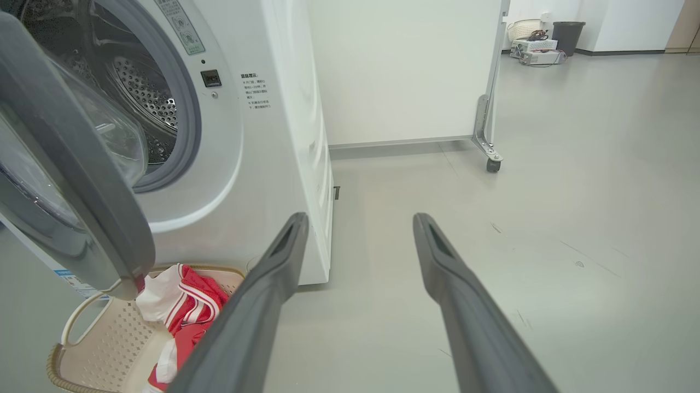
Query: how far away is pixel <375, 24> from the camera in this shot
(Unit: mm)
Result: It's 794mm away.
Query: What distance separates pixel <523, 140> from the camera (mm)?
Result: I'd estimate 1117mm.
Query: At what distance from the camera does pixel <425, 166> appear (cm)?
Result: It's about 102.3cm away.
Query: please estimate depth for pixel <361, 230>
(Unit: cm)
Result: It's about 76.7cm away.
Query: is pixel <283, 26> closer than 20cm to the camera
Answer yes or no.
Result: no
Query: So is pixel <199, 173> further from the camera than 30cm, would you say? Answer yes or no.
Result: yes
